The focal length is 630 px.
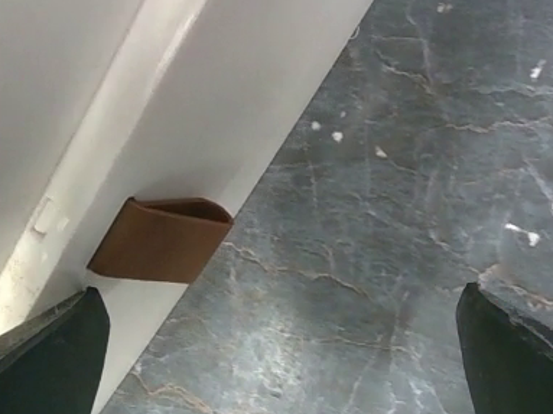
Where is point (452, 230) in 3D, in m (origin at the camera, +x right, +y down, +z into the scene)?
(0.049, 0.006, 0.171)

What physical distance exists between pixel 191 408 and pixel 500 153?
126 mm

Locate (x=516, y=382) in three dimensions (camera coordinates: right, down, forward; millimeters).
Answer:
(44, 32, 111)

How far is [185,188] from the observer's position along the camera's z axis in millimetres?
146

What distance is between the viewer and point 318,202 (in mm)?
185

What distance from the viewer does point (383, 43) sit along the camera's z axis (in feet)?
0.578

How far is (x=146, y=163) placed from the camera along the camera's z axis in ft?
0.417

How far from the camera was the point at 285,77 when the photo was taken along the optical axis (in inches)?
6.23

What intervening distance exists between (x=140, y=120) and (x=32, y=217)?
1.13 inches

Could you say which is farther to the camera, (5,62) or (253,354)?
(253,354)

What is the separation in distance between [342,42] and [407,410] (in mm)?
107

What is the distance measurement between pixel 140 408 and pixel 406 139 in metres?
0.127

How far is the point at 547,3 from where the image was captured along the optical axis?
0.160m

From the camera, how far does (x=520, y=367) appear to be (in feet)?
0.358

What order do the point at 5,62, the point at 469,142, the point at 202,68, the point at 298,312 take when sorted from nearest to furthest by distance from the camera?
the point at 5,62, the point at 202,68, the point at 469,142, the point at 298,312

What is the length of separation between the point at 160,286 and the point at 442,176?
86 mm

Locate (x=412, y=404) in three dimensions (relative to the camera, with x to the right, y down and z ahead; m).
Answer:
(0.039, 0.057, 0.178)

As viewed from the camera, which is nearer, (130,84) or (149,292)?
(130,84)

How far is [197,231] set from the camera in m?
0.146

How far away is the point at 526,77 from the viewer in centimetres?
16.3

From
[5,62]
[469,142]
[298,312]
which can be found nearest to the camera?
[5,62]

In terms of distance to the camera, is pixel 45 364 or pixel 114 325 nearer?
pixel 45 364

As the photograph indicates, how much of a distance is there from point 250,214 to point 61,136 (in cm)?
8.7
